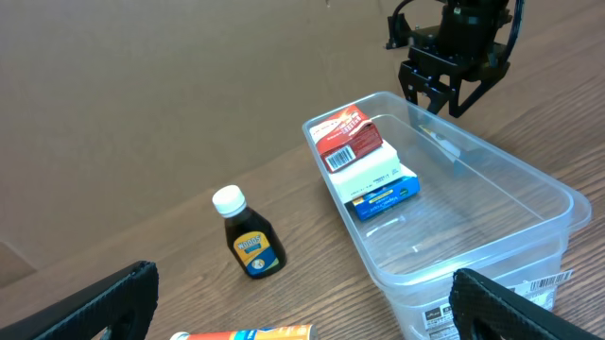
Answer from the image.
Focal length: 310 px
Prompt: Relative to the gripper, is the bottle on the left? Yes or no?
Response: Yes.

Prompt: Which way to the container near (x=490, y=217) from the tool tip, left or right?
Response: For the container, it's right.

Prompt: In the approach direction, what's the distance between the fingertips and the bottle? (Unit: millimeters)
Response: The bottle is 186 millimeters ahead.

Prompt: How far is the fingertip position from the red box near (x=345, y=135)? (Unit: millimeters)
Response: It measures 267 millimeters.

Prompt: After going 80 millimeters forward, am I still short of the container? Yes or no?
Response: Yes.

